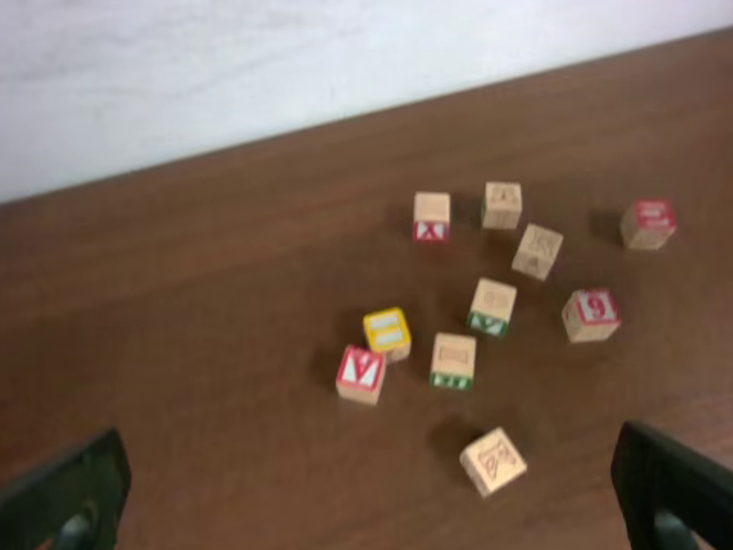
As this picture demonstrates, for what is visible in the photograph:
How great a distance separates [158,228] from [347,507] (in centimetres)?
31.2

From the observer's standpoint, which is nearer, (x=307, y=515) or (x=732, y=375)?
(x=307, y=515)

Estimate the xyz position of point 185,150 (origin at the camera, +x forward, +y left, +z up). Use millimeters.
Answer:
(526, 191, 132)

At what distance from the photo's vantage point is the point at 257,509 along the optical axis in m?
0.344

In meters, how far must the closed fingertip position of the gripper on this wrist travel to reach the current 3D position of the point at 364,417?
0.289

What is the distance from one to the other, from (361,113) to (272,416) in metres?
0.342

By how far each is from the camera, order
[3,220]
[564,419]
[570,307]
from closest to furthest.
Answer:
[564,419], [570,307], [3,220]

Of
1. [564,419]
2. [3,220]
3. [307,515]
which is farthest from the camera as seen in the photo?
[3,220]

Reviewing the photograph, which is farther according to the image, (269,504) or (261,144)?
(261,144)

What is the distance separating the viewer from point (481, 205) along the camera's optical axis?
465mm

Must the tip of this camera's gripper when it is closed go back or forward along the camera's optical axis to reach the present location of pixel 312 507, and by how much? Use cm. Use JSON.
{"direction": "forward", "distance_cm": 24.7}

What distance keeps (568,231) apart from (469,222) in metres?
0.091

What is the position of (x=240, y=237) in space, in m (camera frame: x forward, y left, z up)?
(0.471, 0.119, 0.035)

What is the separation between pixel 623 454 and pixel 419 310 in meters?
0.329

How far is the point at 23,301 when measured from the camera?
1.457 ft

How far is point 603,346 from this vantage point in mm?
395

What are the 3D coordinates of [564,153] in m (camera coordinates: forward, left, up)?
(0.508, -0.204, 0.125)

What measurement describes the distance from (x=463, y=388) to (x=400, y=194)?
20.2 cm

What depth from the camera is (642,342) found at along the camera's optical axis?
0.395 meters

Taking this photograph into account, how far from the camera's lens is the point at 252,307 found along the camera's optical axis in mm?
429

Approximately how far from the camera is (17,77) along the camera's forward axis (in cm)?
41.8

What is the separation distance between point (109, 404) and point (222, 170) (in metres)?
0.252

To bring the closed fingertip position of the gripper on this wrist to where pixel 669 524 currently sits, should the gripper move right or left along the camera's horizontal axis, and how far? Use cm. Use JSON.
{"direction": "right", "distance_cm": 4.8}

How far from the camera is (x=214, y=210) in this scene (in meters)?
0.490

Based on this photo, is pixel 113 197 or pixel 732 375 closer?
pixel 732 375

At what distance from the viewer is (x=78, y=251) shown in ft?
1.547

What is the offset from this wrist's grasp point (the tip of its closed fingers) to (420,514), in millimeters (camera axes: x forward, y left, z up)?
(242, -37, -130)
